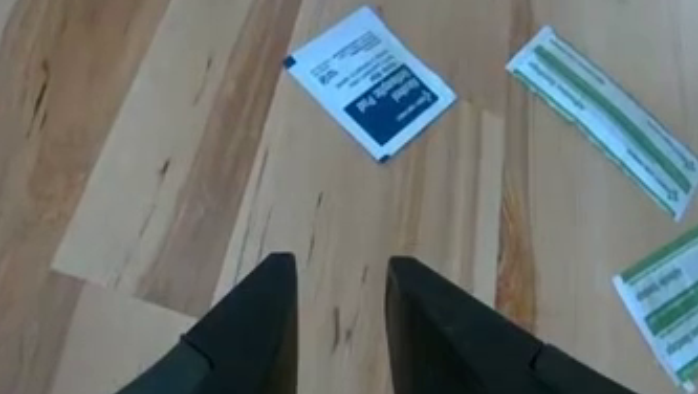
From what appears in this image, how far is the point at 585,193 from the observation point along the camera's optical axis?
0.264 m

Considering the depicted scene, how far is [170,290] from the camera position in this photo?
7.25 inches

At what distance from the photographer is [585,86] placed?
29.3 cm

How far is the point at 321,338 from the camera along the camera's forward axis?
196 millimetres

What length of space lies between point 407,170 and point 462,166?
0.022 metres

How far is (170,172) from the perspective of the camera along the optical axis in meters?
0.200

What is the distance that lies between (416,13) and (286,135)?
0.087 meters

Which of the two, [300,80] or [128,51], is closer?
[128,51]

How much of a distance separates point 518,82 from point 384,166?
0.265 ft

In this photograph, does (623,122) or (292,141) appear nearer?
(292,141)

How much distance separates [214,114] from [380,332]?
0.085 metres

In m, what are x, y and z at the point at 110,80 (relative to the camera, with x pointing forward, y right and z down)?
(0.206, -0.075, -0.036)

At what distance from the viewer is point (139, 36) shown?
21.7 cm

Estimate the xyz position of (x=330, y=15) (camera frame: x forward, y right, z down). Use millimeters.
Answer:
(254, -8, -68)

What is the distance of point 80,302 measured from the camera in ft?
0.567

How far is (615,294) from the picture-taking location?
9.71 inches

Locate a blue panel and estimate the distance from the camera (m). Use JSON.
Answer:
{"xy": [369, 82], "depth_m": 0.247}

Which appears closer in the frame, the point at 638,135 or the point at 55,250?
the point at 55,250
